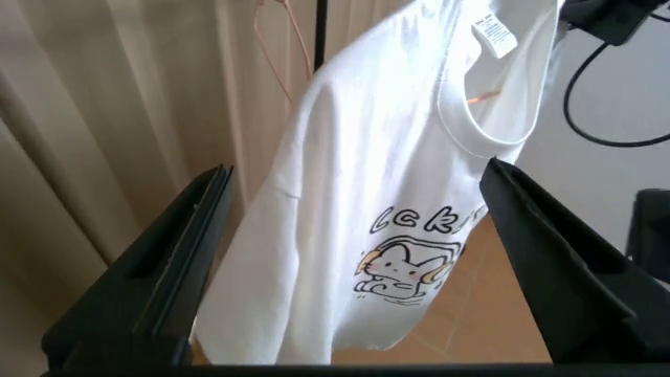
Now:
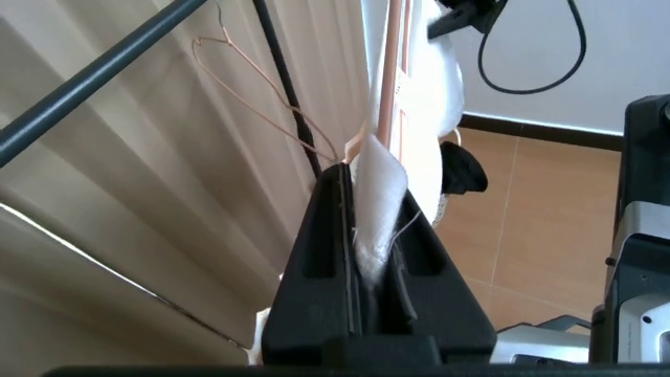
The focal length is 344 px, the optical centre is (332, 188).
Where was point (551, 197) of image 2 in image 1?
[511, 281]
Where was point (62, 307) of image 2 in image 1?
out of view
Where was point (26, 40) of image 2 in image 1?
out of view
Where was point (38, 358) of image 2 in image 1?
out of view
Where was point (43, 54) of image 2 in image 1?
out of view
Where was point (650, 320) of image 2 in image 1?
out of view
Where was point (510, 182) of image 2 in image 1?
[476, 256]
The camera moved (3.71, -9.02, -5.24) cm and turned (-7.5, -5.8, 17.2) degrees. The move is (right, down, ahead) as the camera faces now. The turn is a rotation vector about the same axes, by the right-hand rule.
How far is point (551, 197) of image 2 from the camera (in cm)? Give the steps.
Match in image 1: (511, 281)
Lens distortion: small
Corrected for the turn = (511, 281) rotated by (7.5, 5.8, -17.2) degrees = (568, 175)
Shift in y = 175 − 197 = -22 px
Pixels from centre = 175 − 188 = -13 px
Depth = (focal length × move down − pixels from centre × move ahead) / shift = (344 × (-9.02) − (-13) × (-5.24)) / (-22) = (-3102.88 − 68.12) / (-22) = -3171 / (-22) = 144.1 cm
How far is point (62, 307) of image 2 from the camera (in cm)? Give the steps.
Match in image 1: out of view, so can't triangulate
Estimated depth ≈ 64.7 cm
